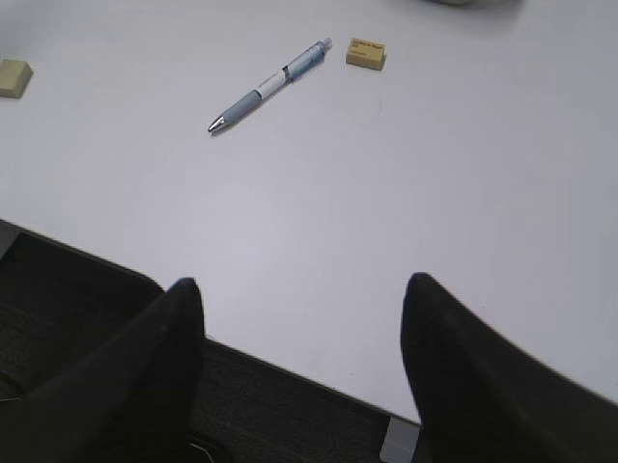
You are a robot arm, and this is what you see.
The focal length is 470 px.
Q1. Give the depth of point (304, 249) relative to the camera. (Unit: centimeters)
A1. Depth: 34.8 cm.

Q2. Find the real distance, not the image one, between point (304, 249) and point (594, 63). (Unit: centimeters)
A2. Around 32.4 cm.

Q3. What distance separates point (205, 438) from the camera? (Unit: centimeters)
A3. The camera is 92.9 cm from point (205, 438).

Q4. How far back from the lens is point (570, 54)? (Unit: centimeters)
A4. Somewhere near 44.1 cm.

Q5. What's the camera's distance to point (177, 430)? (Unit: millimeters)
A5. Estimated at 99 mm.

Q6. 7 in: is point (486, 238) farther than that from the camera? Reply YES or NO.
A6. YES

